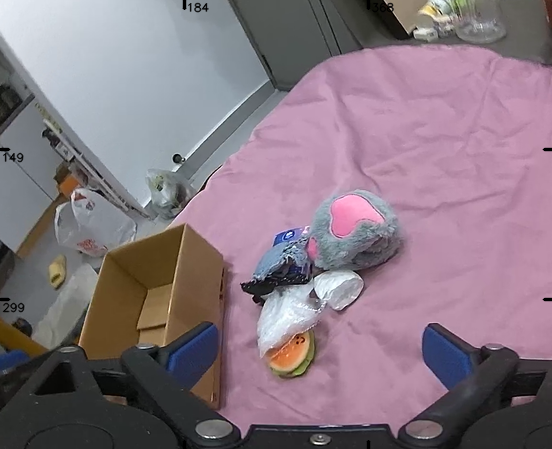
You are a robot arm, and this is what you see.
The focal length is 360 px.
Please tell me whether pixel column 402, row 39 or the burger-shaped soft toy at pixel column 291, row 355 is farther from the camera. pixel column 402, row 39
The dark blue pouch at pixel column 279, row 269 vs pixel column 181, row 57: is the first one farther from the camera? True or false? false
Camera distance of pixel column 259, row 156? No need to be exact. 58 centimetres
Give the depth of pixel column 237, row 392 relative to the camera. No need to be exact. 34 centimetres
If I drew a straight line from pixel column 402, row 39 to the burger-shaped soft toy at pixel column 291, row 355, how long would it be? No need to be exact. 74 centimetres
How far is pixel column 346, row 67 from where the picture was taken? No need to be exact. 62 centimetres
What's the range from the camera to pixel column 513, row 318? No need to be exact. 24 centimetres
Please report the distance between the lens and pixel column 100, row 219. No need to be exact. 132 centimetres
